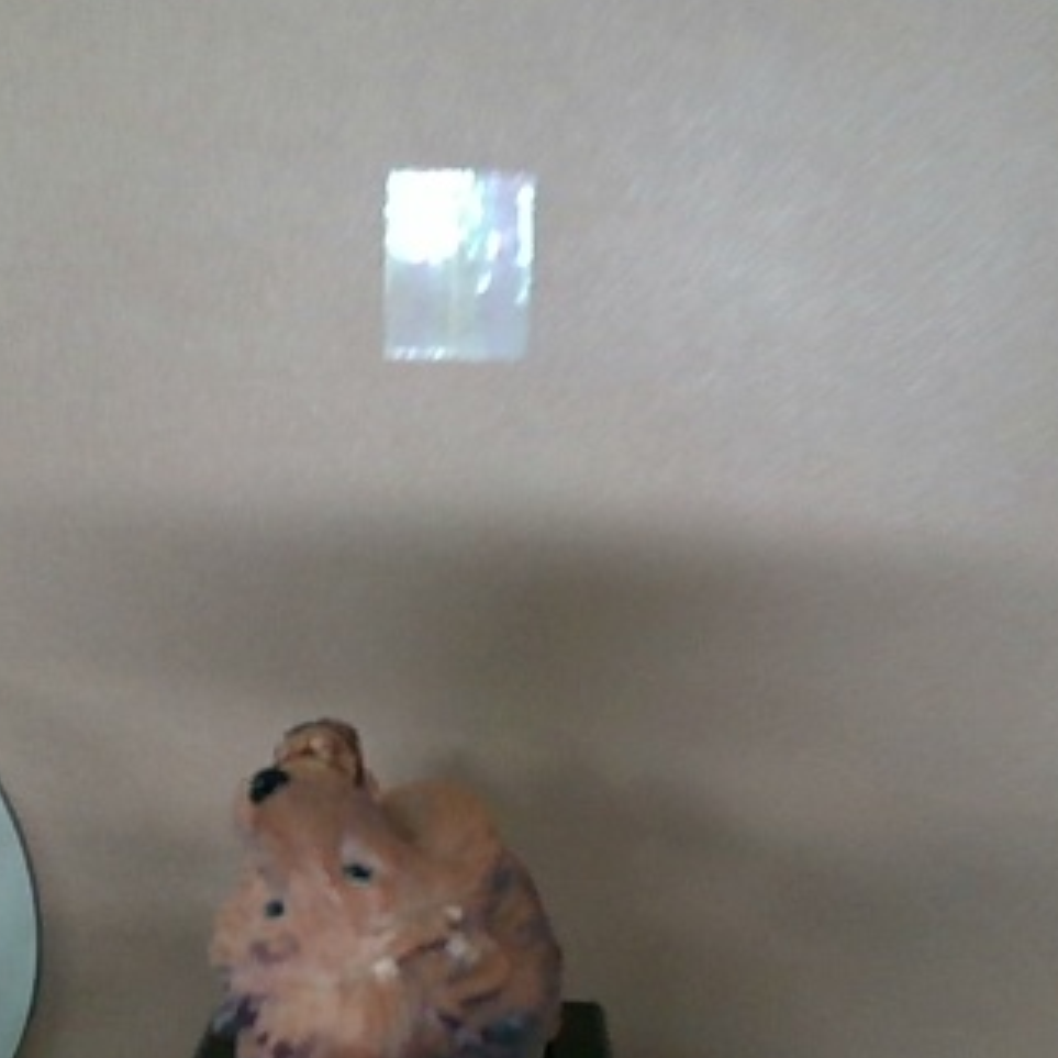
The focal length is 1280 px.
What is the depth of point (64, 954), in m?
0.23
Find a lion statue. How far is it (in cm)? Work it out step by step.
Location: (387, 944)
Edge pixels: (235, 1046), (545, 1046)
Apparent size = 545 - 235 = 310 px
Actual size ≈ 2.9 cm
Distance = focal length · actual size / apparent size = 1280 · 2.9 / 310 = 12.0 cm
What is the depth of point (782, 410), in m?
0.20
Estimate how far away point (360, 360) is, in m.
0.21
